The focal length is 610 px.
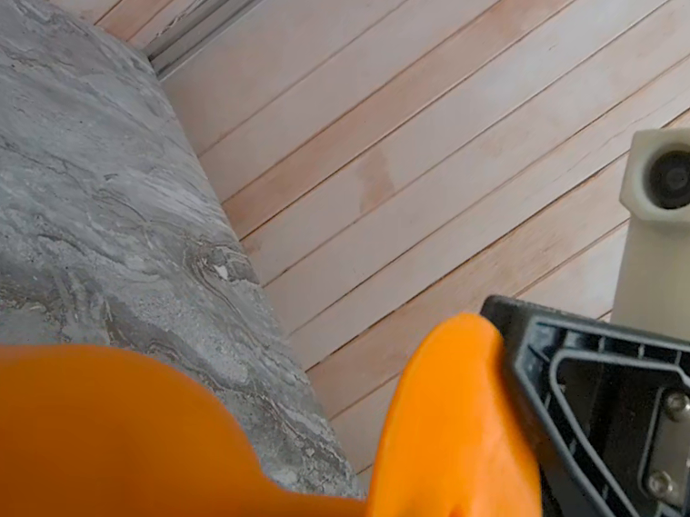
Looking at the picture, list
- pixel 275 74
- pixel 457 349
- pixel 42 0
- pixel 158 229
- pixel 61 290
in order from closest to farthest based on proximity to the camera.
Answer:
1. pixel 457 349
2. pixel 61 290
3. pixel 158 229
4. pixel 42 0
5. pixel 275 74

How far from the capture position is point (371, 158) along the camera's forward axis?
0.78 m

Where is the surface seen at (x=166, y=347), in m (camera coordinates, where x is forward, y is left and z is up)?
(0.565, 0.145, -0.069)

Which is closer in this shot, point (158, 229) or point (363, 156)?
point (158, 229)

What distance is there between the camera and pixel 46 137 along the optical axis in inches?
22.88

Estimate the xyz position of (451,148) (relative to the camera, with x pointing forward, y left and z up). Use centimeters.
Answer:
(74.5, -13.5, 12.9)

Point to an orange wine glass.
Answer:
(15, 510)

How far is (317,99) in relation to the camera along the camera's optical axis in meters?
0.80

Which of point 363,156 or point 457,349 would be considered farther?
point 363,156

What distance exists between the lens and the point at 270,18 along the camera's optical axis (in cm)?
82.4

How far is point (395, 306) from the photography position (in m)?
0.77

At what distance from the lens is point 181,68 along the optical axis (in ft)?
2.84

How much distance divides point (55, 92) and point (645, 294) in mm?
585

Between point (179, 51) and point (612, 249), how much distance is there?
0.61m

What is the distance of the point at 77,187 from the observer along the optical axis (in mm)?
578

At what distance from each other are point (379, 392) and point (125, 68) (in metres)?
0.47

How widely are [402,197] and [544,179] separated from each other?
178 mm

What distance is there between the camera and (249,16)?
833 millimetres
